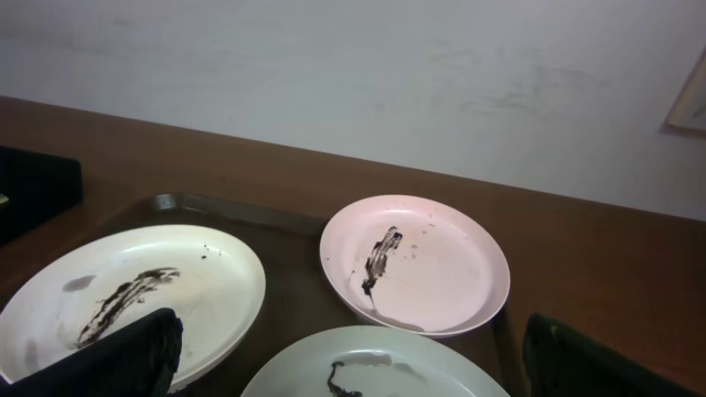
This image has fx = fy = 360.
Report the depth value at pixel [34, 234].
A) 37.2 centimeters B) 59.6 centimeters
A) 37.2 centimeters
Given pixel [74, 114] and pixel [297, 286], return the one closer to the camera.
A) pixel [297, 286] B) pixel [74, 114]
A) pixel [297, 286]
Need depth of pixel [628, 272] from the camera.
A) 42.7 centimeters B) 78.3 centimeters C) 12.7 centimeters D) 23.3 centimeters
A) 42.7 centimeters
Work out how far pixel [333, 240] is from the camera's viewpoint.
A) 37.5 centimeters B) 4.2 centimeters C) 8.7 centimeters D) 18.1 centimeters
A) 37.5 centimeters
